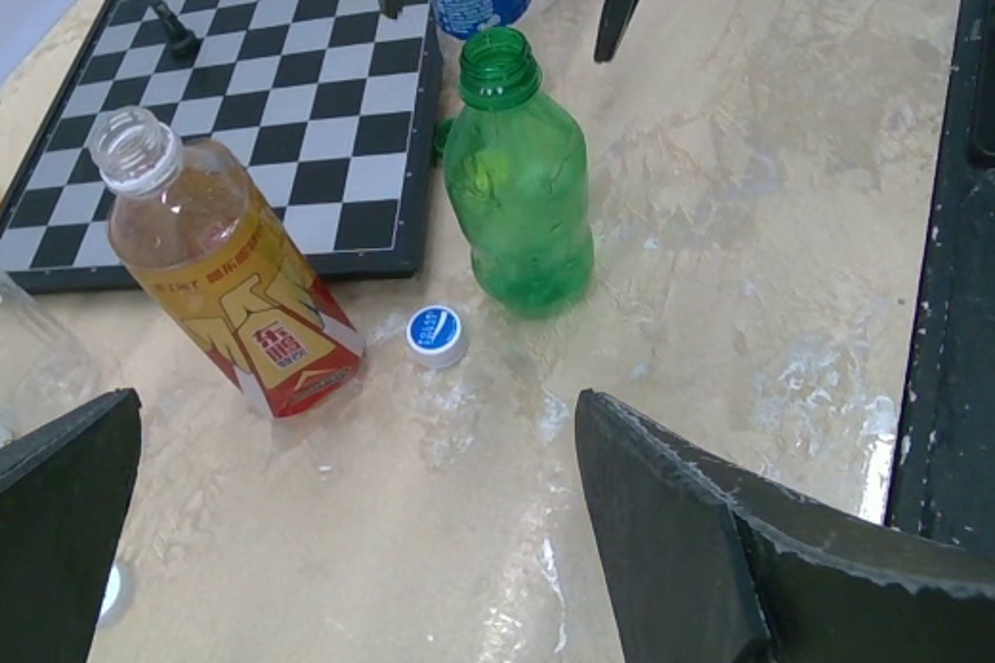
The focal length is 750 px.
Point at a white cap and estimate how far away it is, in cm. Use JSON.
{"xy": [436, 337], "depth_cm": 38.2}
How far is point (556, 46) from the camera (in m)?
0.50
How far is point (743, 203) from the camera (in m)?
0.40
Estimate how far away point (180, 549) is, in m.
0.37
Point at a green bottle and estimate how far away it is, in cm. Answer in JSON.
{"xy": [518, 149], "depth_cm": 29.5}
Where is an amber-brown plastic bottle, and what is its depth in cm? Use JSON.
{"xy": [195, 230], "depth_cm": 28.2}
